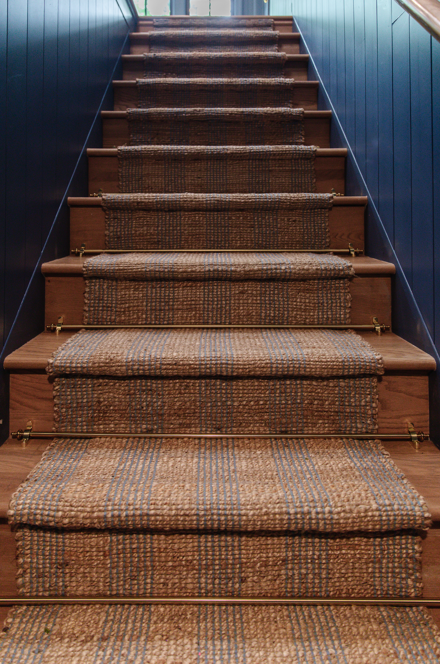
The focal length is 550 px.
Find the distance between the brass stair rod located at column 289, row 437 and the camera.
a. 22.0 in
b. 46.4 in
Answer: b.
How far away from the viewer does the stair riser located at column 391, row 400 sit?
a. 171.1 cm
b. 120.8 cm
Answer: b.
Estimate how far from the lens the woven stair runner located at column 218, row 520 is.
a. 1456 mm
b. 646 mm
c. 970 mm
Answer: c.
